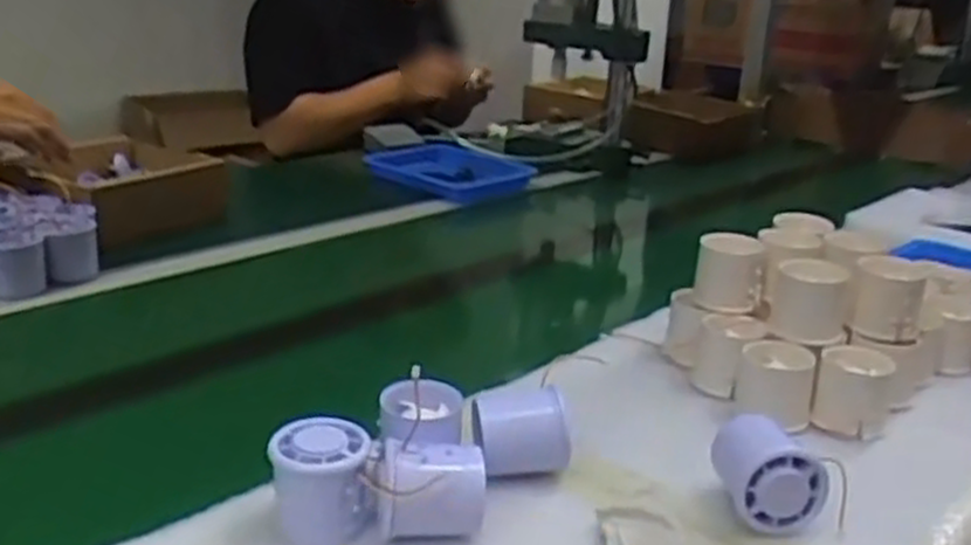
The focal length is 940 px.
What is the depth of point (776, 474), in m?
0.559
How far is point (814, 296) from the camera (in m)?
0.711
